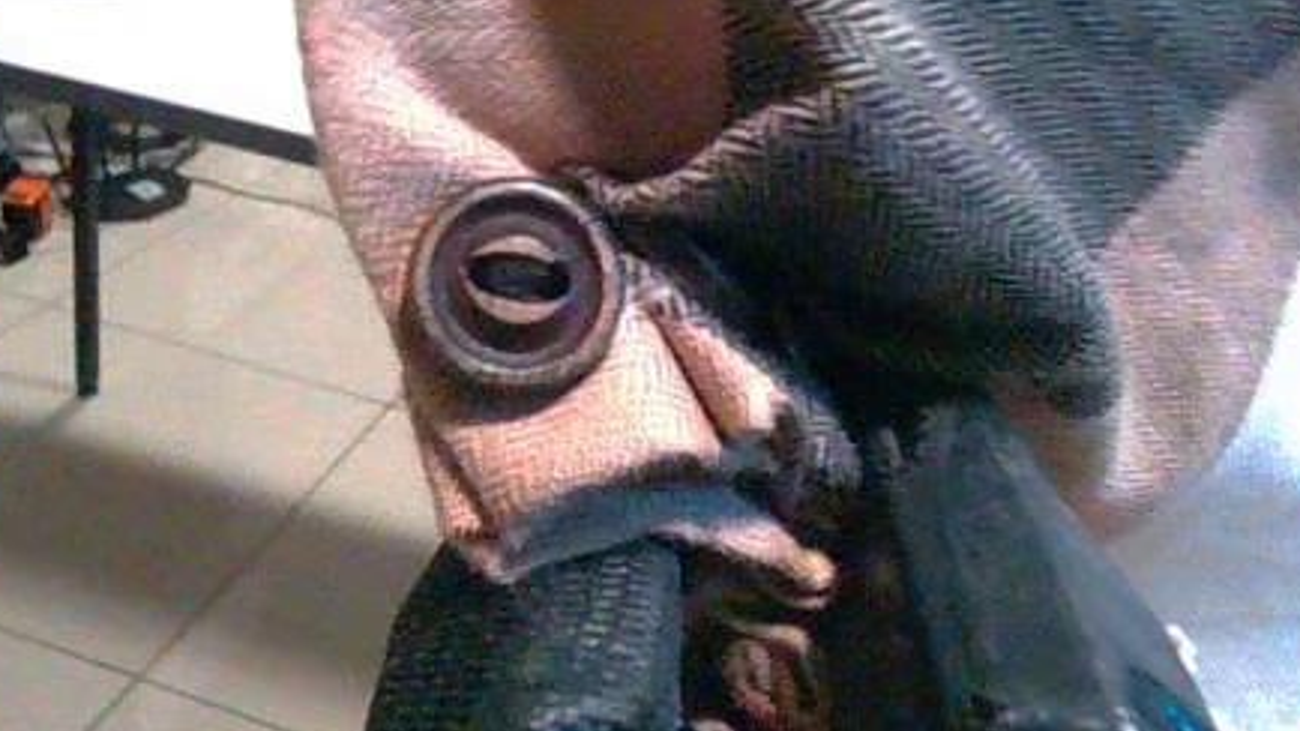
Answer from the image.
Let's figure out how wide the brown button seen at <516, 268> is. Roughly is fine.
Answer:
12 millimetres
